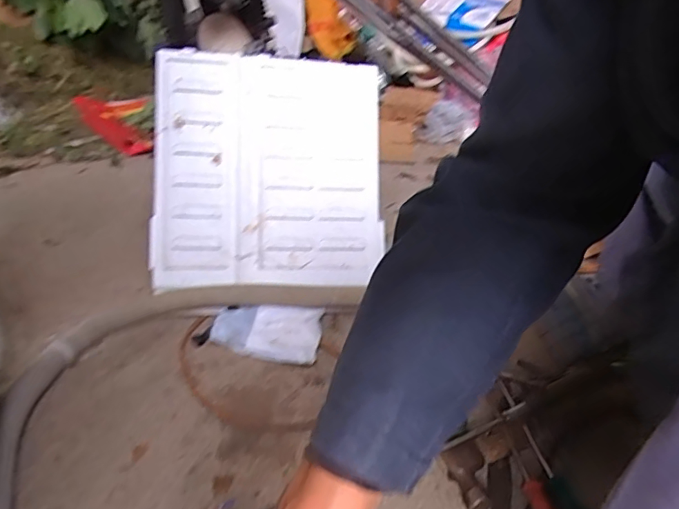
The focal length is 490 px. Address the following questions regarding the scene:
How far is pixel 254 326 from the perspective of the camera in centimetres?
73.1

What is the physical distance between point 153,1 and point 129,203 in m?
0.890

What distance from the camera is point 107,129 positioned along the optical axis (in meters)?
1.358

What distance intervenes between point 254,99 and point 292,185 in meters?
0.149

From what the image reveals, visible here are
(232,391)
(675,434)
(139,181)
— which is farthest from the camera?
(139,181)

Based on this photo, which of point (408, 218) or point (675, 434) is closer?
point (675, 434)

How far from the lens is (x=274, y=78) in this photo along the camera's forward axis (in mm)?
781

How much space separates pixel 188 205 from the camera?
0.763m

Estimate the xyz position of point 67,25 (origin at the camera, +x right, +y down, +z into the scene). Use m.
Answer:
(-0.740, -0.624, 1.342)

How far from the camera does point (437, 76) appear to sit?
1.661 meters

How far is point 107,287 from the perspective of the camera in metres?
0.815

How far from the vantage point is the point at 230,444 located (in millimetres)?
583

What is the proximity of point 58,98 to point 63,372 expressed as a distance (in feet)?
3.524

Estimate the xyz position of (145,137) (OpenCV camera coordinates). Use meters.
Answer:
(-0.528, -0.319, 1.337)

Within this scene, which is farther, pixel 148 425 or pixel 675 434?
pixel 148 425

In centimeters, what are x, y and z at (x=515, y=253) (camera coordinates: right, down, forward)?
(10.7, -0.1, 29.6)

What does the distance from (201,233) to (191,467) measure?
0.349 m

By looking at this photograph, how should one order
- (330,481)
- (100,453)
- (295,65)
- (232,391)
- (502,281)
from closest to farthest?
(330,481) → (502,281) → (100,453) → (232,391) → (295,65)

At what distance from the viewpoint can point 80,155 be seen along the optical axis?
1.265 m

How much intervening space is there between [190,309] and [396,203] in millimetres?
552

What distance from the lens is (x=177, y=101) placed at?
761mm

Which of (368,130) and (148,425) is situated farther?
(368,130)

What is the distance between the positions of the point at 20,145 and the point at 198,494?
1.129 m
